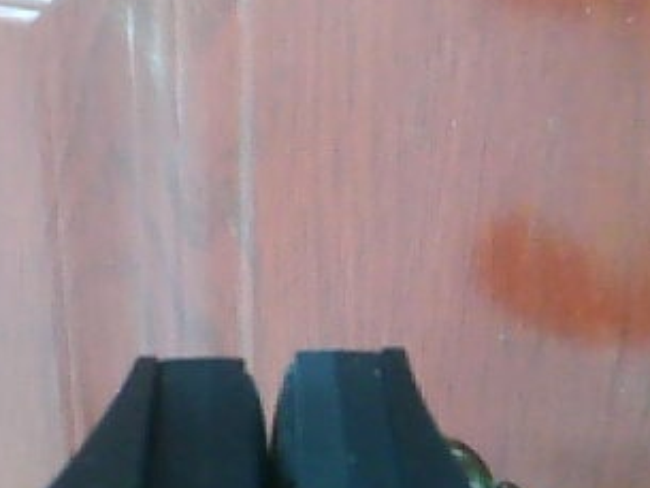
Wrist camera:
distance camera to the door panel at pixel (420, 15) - 7.6 inches
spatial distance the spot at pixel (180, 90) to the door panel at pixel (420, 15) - 2.0 inches
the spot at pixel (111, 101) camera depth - 8.4 inches
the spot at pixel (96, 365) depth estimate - 10.4 inches
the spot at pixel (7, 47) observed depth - 8.5 inches
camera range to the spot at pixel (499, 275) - 8.8 inches
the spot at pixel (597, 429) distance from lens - 9.3 inches
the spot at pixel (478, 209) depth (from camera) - 8.4 inches
